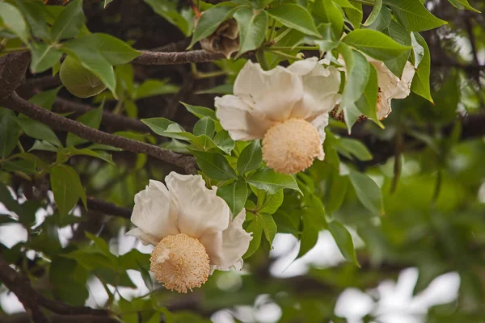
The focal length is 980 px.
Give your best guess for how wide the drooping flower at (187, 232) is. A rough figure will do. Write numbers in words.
One hundred twenty-one millimetres
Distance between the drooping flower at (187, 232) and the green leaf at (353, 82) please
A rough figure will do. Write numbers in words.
Two hundred fifty-five millimetres
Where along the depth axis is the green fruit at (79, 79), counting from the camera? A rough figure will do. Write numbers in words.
One thousand one hundred millimetres
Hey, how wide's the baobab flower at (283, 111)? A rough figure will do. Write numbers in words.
One hundred eighteen millimetres
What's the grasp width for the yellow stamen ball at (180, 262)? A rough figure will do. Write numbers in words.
Sixty-four millimetres
